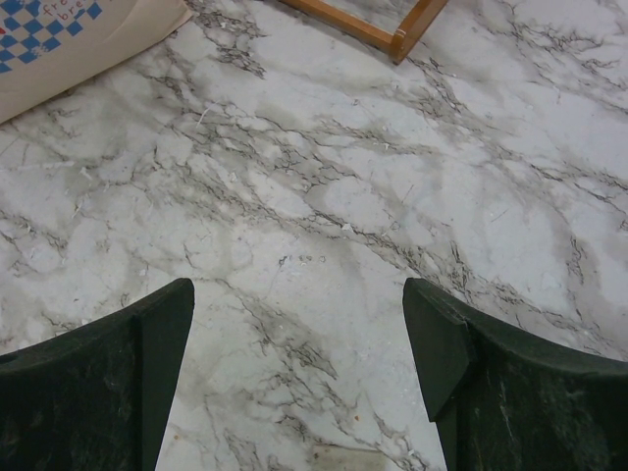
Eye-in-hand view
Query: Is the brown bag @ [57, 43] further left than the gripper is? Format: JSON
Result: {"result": true}
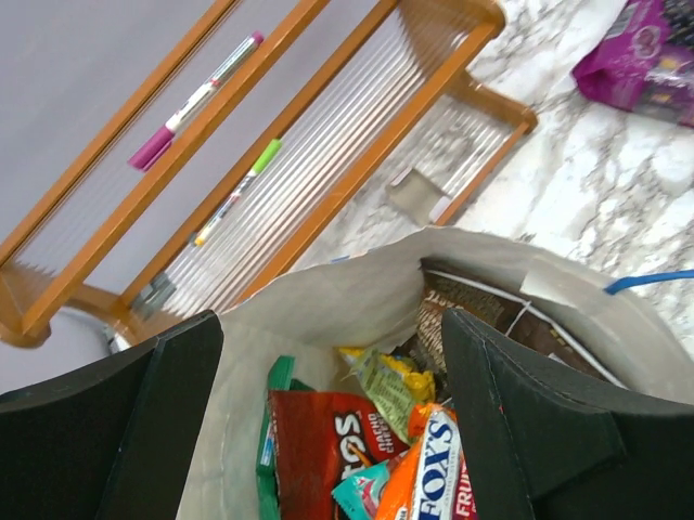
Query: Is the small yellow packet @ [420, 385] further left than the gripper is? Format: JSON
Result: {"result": false}
